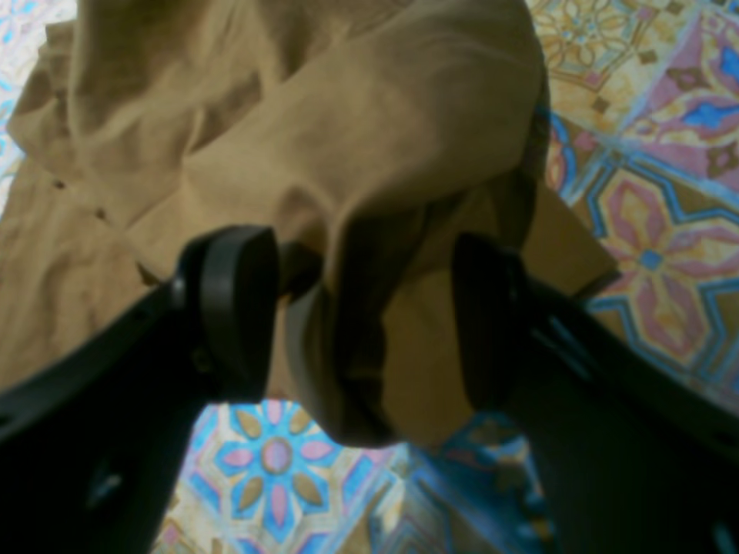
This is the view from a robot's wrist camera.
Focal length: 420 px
- Depth-wise, the surface at [685, 29] or the surface at [727, 364]: which comes first?
(A) the surface at [727, 364]
(B) the surface at [685, 29]
- (A) the surface at [727, 364]
- Let me know the depth of the surface at [486, 372].
(A) 4 cm
(B) 15 cm
(C) 6 cm
(D) 9 cm
- (D) 9 cm
- How far away does the surface at [18, 319] sit from the point where this was shot?
(A) 22 cm
(B) 38 cm
- (A) 22 cm
- Note to self: check how much farther the surface at [265, 453] is from the camera than the surface at [198, 368].
(A) 5 cm
(B) 3 cm
(C) 1 cm
(D) 12 cm
- (D) 12 cm
- What's the as-the-crow-flies distance from the surface at [72, 368] to the surface at [18, 319]?
(A) 15 cm
(B) 10 cm
(C) 21 cm
(D) 29 cm
- (C) 21 cm
